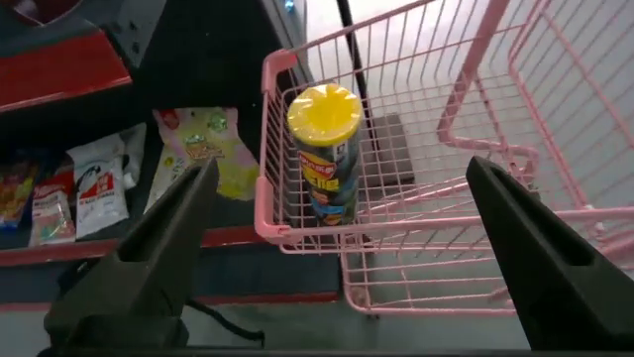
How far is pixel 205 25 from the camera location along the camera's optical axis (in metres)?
0.588

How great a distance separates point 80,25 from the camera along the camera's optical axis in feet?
0.852

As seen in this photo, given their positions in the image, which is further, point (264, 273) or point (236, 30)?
point (264, 273)

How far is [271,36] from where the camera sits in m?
0.602

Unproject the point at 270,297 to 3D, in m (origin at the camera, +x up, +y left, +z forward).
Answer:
(-0.360, 0.131, 0.978)

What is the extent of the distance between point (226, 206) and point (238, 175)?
10.0 centimetres

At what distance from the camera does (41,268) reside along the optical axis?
3.969 ft

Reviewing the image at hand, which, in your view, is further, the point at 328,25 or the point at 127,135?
the point at 328,25

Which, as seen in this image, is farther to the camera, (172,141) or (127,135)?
(127,135)

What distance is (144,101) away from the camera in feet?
2.466

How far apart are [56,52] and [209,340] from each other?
100.7cm

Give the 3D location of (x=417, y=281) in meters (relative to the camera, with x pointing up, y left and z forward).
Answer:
(-0.299, -0.302, 0.945)

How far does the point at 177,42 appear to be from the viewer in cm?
61.7

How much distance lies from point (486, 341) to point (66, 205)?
43.04 inches

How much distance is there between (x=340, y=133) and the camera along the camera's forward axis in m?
0.285

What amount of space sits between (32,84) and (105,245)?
0.531 metres

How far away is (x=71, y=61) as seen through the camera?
0.889 ft
